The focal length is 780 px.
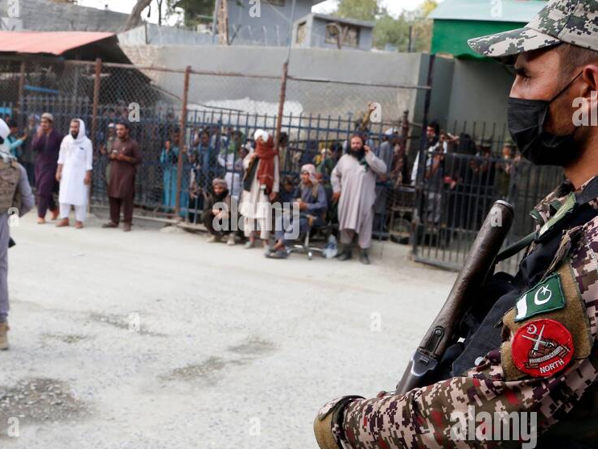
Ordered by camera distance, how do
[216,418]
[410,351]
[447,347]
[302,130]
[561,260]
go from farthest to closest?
1. [302,130]
2. [410,351]
3. [216,418]
4. [447,347]
5. [561,260]

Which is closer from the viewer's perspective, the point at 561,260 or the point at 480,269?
the point at 561,260

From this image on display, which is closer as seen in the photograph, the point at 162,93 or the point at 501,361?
the point at 501,361

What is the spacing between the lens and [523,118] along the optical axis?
1.51 meters

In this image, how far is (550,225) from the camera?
56.3 inches

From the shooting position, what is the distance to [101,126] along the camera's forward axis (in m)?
13.0

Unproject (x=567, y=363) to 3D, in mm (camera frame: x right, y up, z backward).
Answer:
(411, -215, -1211)

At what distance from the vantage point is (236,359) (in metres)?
5.60

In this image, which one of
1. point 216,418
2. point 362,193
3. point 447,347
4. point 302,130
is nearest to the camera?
point 447,347

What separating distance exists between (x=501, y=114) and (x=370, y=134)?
11.4 feet

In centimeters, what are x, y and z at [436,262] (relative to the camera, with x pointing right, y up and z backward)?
(185, -51, -1057)

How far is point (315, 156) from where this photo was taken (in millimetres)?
11950

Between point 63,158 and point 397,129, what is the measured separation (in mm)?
5439

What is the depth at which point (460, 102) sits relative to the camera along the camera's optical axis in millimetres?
13996

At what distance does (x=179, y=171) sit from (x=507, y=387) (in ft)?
36.4

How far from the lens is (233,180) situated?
11.4 meters

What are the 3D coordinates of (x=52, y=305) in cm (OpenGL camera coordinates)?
(-218, -72, -674)

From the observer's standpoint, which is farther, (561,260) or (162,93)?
(162,93)

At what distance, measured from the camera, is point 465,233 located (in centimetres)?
1054

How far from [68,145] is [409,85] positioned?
598cm

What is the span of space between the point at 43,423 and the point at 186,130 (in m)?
8.46

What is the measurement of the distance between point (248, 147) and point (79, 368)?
6979 mm

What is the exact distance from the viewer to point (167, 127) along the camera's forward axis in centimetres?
1260
